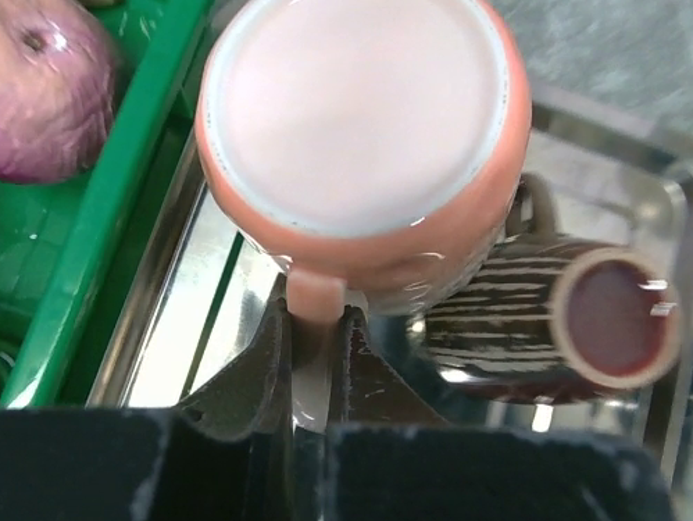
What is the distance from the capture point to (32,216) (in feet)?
0.72

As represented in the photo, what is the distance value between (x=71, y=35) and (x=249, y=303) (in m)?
0.12

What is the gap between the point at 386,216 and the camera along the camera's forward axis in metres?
0.11

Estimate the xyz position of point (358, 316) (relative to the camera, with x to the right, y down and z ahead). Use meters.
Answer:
(0.003, 0.013, 0.128)

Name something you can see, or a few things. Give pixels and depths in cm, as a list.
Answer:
- steel tray (204, 320): 22.6 cm
- green bin (113, 236): 17.3 cm
- brown striped mug (557, 327): 15.5 cm
- pink mug (360, 111): 11.0 cm

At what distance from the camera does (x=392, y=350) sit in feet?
0.77

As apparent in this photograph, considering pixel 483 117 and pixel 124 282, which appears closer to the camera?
pixel 483 117

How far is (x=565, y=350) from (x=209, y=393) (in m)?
0.11

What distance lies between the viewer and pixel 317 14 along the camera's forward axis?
0.377 ft

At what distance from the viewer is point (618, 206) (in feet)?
0.85

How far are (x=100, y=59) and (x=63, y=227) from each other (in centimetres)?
7.1

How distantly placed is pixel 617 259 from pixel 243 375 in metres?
0.12

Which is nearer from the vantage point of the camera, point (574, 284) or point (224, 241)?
point (574, 284)

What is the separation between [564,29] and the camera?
26.9 centimetres

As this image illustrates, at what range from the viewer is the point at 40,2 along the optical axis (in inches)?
7.17

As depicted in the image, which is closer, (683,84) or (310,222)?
(310,222)

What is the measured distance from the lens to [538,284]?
6.43 inches

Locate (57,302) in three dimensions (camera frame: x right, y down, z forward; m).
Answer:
(-0.087, 0.013, 0.162)
